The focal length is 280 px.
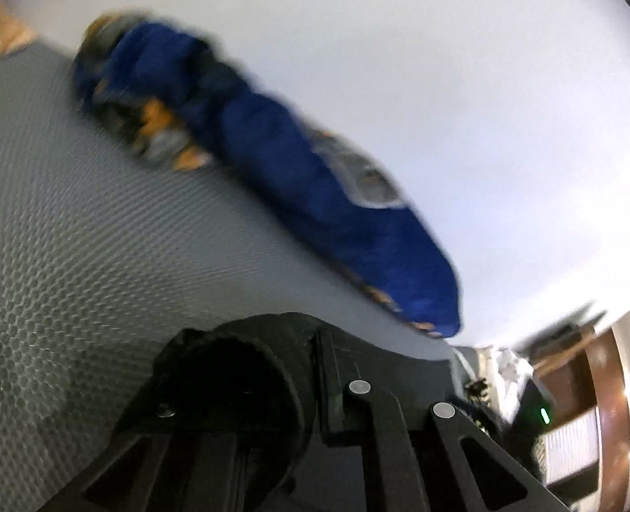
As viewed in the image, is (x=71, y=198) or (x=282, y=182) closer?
(x=71, y=198)

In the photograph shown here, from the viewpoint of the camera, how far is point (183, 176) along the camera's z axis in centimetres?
19.0

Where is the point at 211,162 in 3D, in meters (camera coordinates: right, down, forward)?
(-0.081, -0.074, 0.198)

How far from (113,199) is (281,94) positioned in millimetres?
187

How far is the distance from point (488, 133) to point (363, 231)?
0.237 m

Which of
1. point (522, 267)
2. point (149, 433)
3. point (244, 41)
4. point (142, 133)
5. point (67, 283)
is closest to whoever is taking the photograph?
point (149, 433)

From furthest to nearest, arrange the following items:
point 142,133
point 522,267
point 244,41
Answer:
point 522,267 > point 244,41 > point 142,133

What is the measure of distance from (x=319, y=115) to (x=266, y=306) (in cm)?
19.8

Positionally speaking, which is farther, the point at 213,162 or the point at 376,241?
the point at 376,241

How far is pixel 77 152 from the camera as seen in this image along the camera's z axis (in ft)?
0.379

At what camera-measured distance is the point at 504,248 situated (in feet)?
1.591

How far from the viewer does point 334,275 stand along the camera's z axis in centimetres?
32.1

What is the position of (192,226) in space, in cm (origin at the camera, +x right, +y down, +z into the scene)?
(-8.6, -2.2, 18.2)

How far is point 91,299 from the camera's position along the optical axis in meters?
0.104

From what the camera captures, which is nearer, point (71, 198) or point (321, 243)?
point (71, 198)

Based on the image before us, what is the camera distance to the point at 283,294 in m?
0.234

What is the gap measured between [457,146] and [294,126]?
0.749 ft

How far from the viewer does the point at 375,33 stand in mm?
196

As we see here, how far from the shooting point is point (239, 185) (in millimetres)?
241

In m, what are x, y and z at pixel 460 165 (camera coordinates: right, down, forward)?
(0.200, -0.124, 0.327)

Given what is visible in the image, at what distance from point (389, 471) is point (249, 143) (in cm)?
19.0

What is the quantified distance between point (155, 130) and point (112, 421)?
174 millimetres

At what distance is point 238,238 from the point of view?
216 mm
